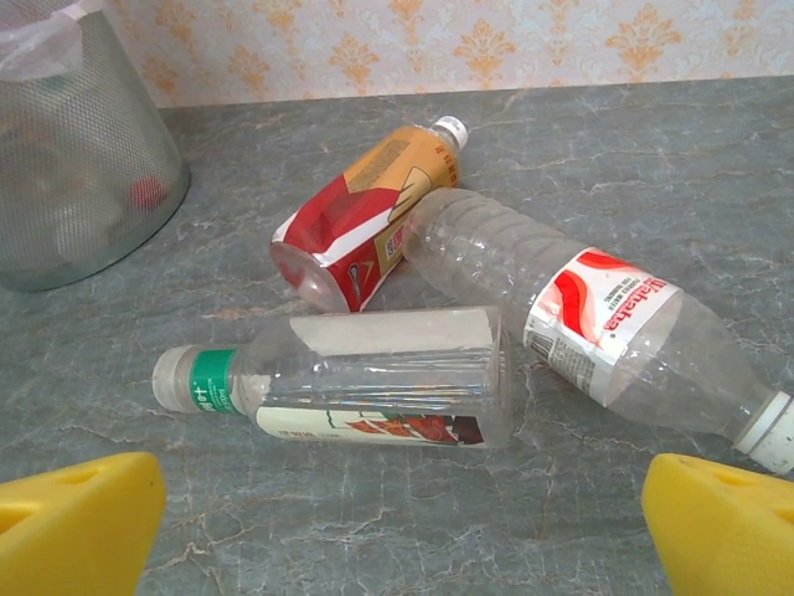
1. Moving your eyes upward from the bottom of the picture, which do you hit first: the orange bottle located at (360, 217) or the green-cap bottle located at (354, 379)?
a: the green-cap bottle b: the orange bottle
a
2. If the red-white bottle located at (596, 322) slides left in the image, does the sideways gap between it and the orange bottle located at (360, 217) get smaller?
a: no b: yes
b
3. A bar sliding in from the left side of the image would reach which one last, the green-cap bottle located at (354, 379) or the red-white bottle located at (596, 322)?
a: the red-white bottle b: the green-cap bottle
a
